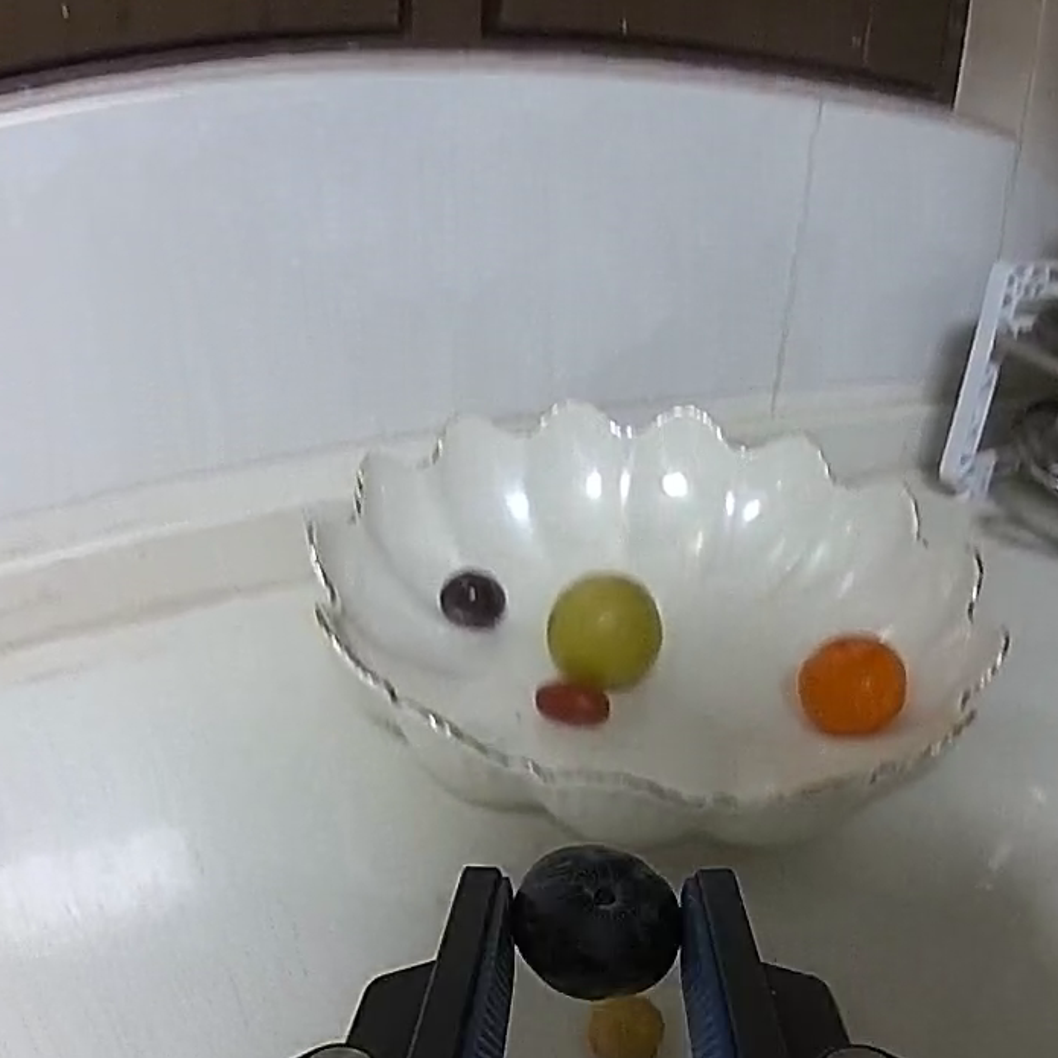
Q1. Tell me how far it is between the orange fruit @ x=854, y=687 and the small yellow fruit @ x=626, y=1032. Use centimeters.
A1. approximately 17.2 cm

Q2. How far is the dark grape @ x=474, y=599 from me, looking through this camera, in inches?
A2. approximately 16.3 in

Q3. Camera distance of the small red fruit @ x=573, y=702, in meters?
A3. approximately 0.373 m

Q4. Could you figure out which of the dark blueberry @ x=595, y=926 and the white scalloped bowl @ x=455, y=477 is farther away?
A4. the white scalloped bowl

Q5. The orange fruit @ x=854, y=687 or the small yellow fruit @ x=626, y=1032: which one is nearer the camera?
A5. the small yellow fruit

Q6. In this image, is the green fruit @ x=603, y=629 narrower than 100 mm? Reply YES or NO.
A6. YES

